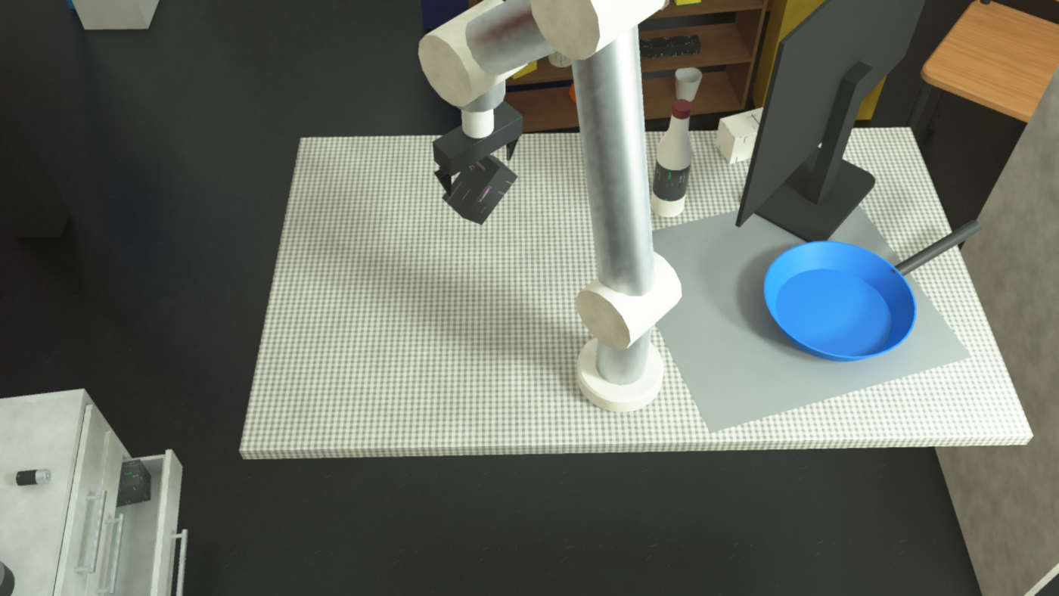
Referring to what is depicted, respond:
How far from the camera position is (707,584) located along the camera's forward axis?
2086 millimetres

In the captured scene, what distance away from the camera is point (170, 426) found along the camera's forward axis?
2.346m

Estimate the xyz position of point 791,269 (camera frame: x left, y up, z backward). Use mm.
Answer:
(-441, 48, -1591)

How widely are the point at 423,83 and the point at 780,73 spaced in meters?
2.068

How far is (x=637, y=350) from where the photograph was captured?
1.362 m

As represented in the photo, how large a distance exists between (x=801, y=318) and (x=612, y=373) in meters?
0.355

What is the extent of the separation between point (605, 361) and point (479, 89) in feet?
1.459

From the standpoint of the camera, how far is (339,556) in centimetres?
213.2

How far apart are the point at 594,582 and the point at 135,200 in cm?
177.6

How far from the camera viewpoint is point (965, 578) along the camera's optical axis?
209.0 cm

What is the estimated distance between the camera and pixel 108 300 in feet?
8.513

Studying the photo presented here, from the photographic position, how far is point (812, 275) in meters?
1.598

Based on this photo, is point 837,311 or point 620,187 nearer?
point 620,187

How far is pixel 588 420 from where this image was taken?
1430 mm

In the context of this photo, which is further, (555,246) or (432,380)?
(555,246)

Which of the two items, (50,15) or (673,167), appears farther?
(50,15)

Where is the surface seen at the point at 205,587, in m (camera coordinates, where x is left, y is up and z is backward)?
(0.716, -0.639, -2.090)

